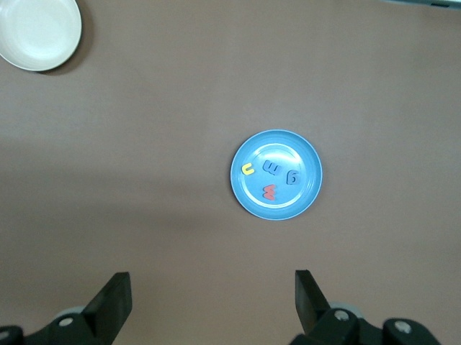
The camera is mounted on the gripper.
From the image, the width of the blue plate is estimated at 0.197 m.
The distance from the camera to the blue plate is 0.617 m.
